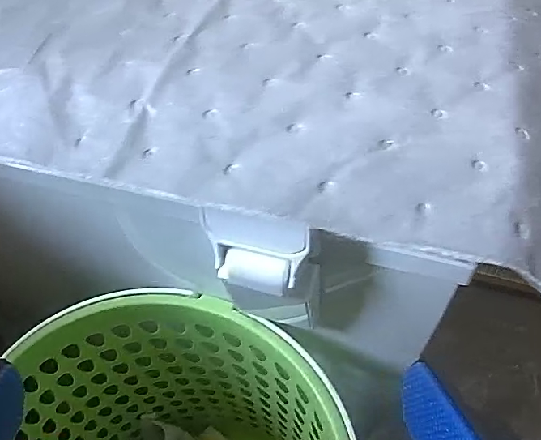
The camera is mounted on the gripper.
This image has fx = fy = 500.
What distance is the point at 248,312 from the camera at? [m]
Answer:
Approx. 0.309 metres.
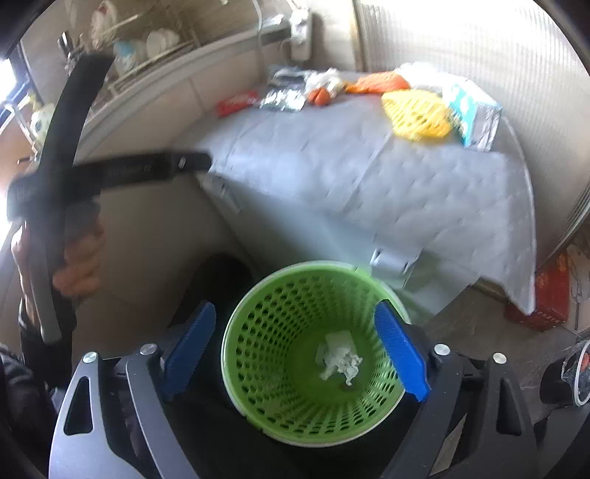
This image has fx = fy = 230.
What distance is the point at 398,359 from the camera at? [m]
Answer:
Approx. 0.083 metres.
